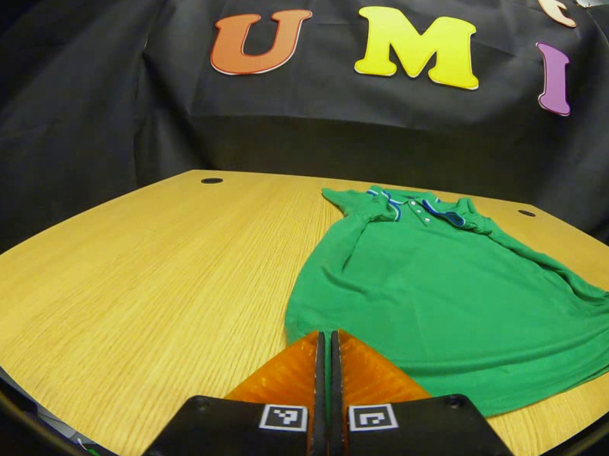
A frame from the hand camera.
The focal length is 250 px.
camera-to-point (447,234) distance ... 33 centimeters.
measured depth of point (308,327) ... 17 centimeters.
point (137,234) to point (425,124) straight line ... 67 centimeters.
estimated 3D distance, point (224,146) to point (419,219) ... 54 centimeters.
